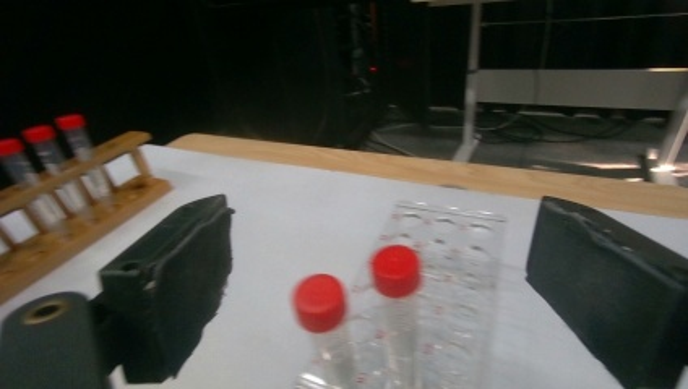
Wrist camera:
Query: Point (453,94) or point (236,281), which one's closer? Return JSON.
Result: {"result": "point (236,281)"}
Query: What's the depth to point (65,55), in centimeters? Return JSON.
Result: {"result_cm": 109.5}
Query: What is the depth value of point (244,365), in centimeters? Return JSON.
Result: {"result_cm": 25.1}
Query: Tell me: point (339,248) or point (289,111), which is nearer the camera? Return JSON.
Result: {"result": "point (339,248)"}
Query: Give the depth of point (20,158) relative to the camera. In centimeters, please. Return JSON.
Result: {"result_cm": 34.1}
